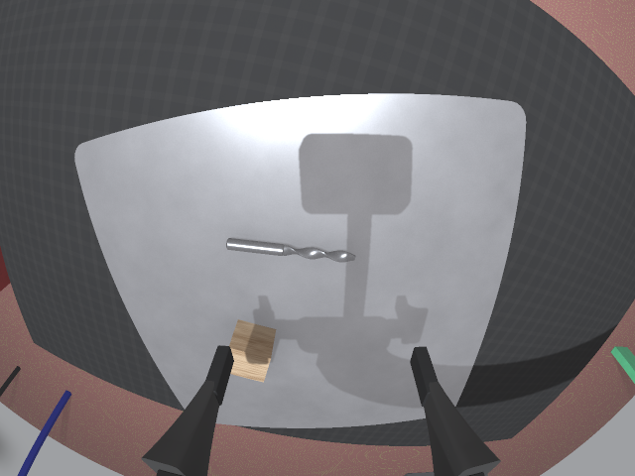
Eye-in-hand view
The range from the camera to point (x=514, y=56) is 144 millimetres.
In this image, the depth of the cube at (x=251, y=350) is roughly 213 millimetres.
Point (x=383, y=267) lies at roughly 214 millimetres from the camera.
